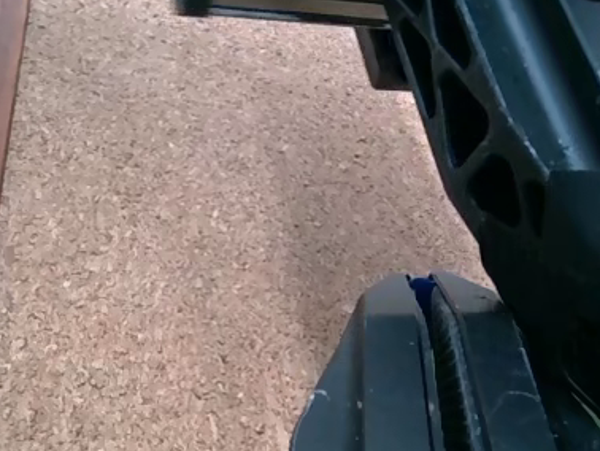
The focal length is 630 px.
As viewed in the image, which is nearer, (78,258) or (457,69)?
(457,69)

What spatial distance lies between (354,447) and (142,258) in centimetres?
12.6

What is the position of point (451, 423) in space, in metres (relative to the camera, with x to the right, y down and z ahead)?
(0.016, 0.021, 0.065)

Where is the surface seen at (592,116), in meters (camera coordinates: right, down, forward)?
(0.033, -0.012, 0.068)

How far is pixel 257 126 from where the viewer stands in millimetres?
226

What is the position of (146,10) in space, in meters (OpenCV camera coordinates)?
(-0.059, -0.083, 0.249)

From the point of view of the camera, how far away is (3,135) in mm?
190

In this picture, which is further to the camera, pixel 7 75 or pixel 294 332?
pixel 7 75

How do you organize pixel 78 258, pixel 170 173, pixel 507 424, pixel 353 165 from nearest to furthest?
pixel 507 424 < pixel 78 258 < pixel 170 173 < pixel 353 165

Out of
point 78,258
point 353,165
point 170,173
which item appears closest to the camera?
point 78,258

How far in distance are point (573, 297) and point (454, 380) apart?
1.6 centimetres

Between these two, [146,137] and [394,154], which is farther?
[394,154]

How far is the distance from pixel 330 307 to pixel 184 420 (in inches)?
2.15

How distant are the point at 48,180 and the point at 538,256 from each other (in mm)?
152

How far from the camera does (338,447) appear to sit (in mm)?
62

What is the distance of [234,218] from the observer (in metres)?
0.196

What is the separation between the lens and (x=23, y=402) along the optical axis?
14.5 cm

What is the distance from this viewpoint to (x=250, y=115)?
0.748ft

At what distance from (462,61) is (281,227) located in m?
0.125

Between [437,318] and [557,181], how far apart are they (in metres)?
0.025

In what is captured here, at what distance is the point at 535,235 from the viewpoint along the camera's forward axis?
0.070 meters

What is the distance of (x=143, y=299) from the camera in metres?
0.169

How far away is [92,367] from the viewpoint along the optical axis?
0.154m
